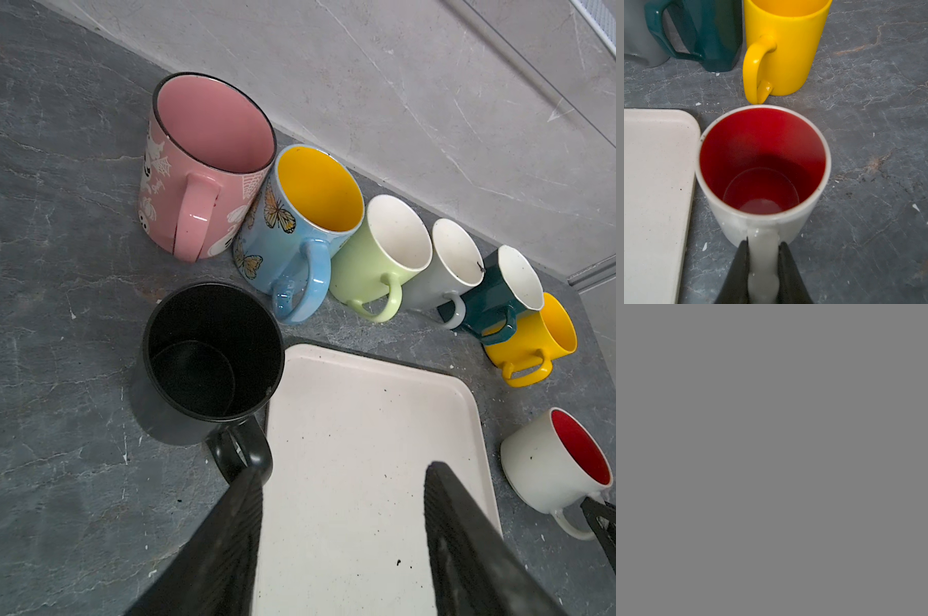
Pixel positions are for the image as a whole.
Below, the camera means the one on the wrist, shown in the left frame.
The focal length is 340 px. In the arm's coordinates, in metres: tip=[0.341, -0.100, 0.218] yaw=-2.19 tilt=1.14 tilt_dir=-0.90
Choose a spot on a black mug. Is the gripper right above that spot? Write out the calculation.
Black mug: pixel (212, 357)
Going straight down, the gripper lands at: (189, 524)
Gap right in the image ≈ -0.009 m (as if seen from straight overhead; perspective puts the point's pixel right of the landing spot)
Gap up in the image ≈ 0.110 m
Image right, in the arm's axes = (cos(yaw), sin(yaw)) = (cos(-2.19), sin(-2.19)) = (-0.580, -0.814)
Image up, in the arm's axes = (-sin(yaw), cos(yaw)) = (0.814, -0.580)
Move = gap right × image right + gap up × image up = -0.009 × (-0.580, -0.814) + 0.110 × (0.814, -0.580) = (0.095, -0.056) m
New position = tip + move = (0.341, -0.100) + (0.095, -0.056) = (0.436, -0.156) m
Length of the move = √(0.095² + (-0.056)²) = 0.110 m
Lined up (within 0.02 m)? 0.110 ≥ 0.02, so no
